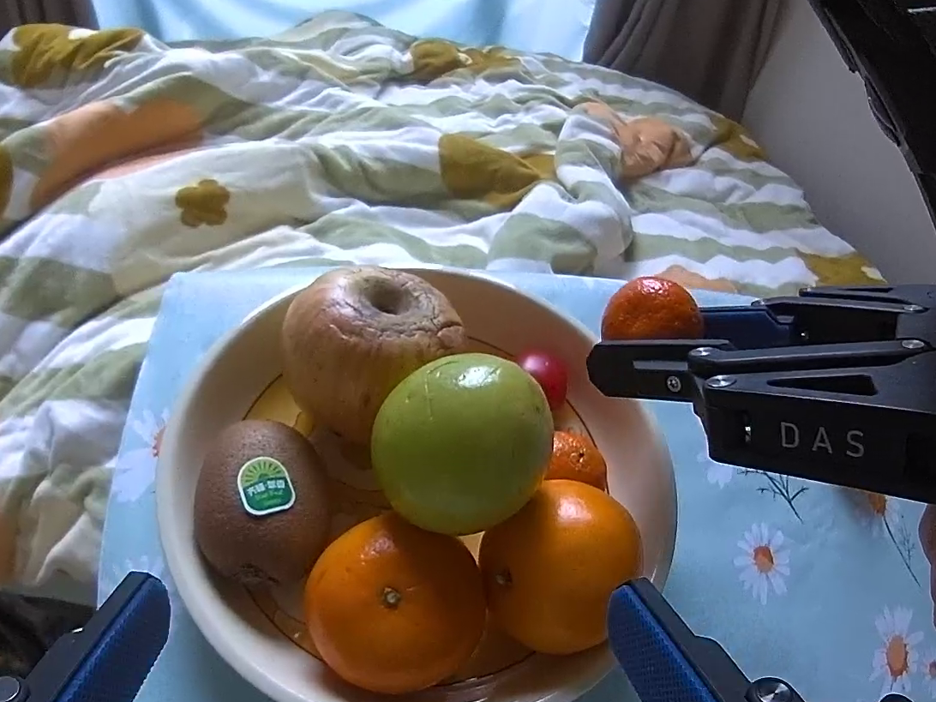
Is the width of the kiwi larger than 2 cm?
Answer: yes
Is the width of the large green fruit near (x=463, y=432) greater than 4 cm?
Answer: yes
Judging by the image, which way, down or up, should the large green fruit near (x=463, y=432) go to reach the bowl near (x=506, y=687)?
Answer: down
